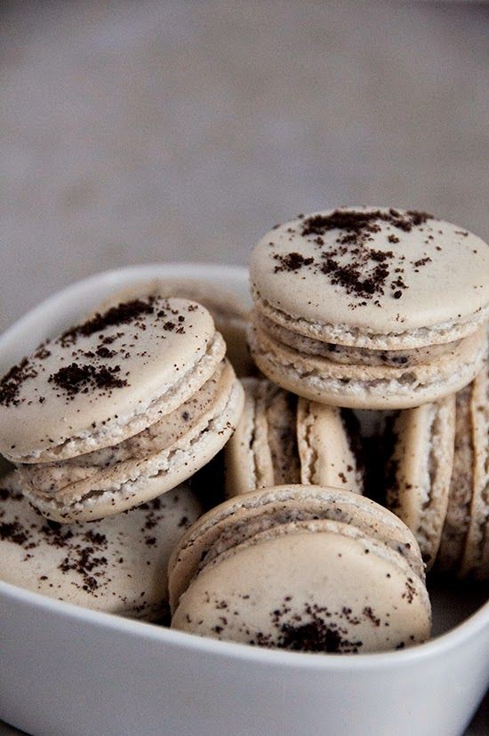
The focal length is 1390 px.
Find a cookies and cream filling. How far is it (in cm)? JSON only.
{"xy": [132, 444], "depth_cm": 25.0}
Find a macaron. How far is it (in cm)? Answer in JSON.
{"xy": [300, 574], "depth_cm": 22.7}
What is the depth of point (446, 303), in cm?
25.2
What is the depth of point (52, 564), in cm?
25.6
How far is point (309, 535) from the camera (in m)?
0.228
